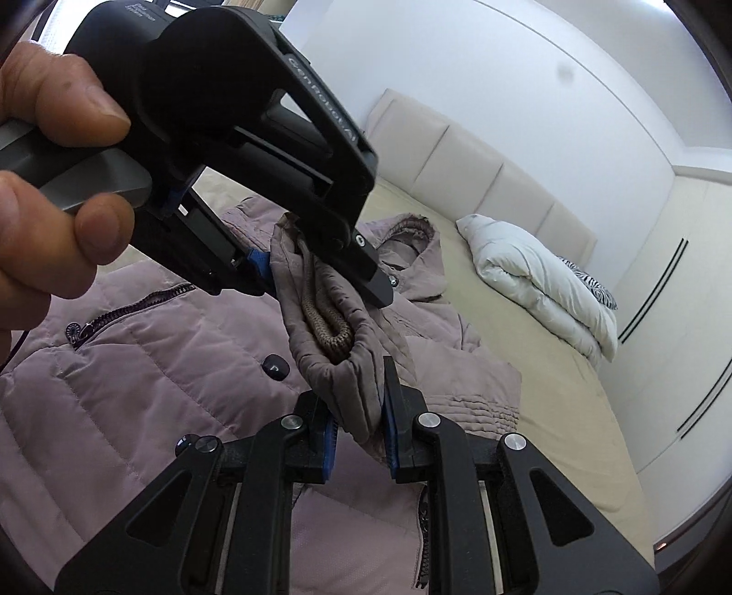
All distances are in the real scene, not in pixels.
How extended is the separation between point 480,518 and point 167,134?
12.9 centimetres

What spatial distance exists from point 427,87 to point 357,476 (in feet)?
7.257

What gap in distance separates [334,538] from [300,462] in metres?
0.173

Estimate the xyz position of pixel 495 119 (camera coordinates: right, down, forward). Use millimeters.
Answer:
(929, -1285, 1542)

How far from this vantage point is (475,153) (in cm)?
162.2

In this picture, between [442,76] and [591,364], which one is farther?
[442,76]

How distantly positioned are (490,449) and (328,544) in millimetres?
179

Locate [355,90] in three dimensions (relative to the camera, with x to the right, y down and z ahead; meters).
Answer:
(-0.037, -1.578, 1.712)

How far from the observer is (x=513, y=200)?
163.7cm

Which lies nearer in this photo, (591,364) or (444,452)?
(444,452)

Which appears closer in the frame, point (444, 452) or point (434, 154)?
point (444, 452)

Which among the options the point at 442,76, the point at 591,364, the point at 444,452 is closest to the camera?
the point at 444,452

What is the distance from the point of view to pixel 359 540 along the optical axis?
0.176 meters

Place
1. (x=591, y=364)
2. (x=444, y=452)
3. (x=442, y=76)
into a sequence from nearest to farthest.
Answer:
(x=444, y=452)
(x=591, y=364)
(x=442, y=76)

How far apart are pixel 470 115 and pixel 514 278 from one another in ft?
4.328

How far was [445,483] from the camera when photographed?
2.13 inches

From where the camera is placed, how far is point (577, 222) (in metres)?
1.560

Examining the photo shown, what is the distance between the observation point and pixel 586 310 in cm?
100.8

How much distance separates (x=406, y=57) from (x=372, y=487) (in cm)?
236.7

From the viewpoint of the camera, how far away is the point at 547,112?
1.392m

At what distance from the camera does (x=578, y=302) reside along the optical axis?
100.7 centimetres

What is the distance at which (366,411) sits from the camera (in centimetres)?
9.0

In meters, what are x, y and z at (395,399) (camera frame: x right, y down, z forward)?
(0.011, 0.030, 0.091)
